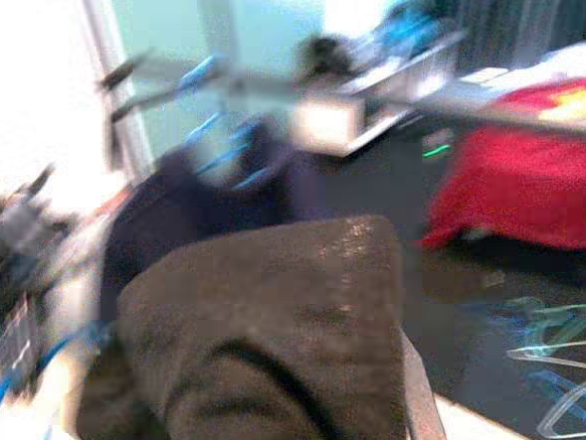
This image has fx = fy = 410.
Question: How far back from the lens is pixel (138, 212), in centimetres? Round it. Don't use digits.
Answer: forty-seven centimetres

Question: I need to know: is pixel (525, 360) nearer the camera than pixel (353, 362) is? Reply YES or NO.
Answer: NO

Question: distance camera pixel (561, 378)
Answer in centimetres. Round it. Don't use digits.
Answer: one hundred two centimetres

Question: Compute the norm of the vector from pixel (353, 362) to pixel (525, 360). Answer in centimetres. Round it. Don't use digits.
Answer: one hundred twenty-two centimetres

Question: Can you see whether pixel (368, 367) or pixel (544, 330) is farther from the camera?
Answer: pixel (544, 330)

